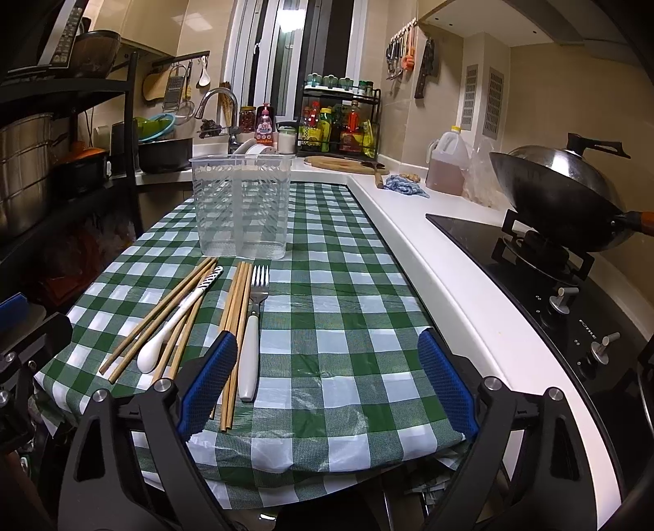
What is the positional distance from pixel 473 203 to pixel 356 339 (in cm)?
72.5

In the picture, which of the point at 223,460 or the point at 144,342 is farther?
the point at 144,342

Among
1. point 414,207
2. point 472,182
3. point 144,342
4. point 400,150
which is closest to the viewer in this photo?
point 144,342

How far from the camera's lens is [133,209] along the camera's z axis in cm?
74.8

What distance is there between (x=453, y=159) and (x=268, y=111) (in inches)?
37.10

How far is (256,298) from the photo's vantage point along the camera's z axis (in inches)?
11.60

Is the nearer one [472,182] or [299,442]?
[299,442]

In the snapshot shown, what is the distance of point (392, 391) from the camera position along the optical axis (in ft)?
0.663

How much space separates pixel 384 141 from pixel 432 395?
114.5 centimetres

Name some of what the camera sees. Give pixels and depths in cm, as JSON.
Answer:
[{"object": "white-handled metal fork", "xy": [252, 327], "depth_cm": 24.4}]

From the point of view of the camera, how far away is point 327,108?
1.083 meters

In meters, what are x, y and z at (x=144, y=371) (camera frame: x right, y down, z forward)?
(-0.173, 0.098, 0.176)

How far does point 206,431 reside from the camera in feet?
0.478

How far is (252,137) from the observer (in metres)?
1.179

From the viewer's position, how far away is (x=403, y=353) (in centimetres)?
24.2

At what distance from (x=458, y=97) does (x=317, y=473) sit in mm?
1176

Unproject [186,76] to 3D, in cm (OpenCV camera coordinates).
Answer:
(-79.8, -108.4, 93.8)

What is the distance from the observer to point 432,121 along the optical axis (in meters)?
0.806
